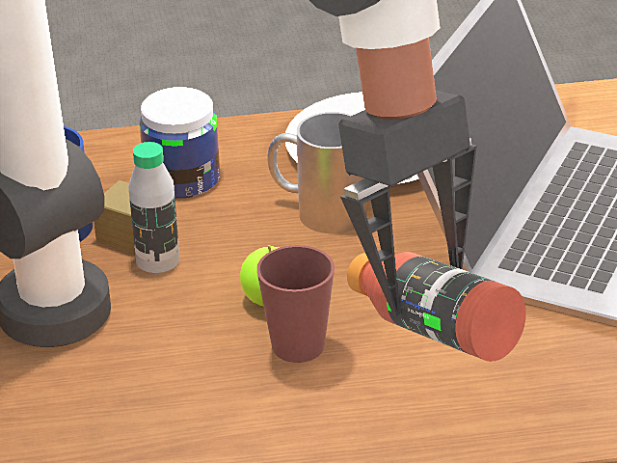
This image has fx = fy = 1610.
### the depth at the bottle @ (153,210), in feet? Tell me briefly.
That's 5.4 ft.

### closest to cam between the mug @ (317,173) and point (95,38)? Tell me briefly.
The mug @ (317,173) is the nearer one.

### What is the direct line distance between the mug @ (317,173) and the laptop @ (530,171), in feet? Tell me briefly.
Around 0.8 ft, point to point.

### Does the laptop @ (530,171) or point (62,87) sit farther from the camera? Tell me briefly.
My answer is point (62,87).

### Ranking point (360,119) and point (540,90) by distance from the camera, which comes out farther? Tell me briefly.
Point (540,90), I'd say.

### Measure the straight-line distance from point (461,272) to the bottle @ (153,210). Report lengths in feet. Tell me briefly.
About 1.9 ft, straight-line.

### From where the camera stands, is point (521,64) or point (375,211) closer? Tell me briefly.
Point (375,211) is nearer the lens.

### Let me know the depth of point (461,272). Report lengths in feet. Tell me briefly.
The depth is 3.7 ft.

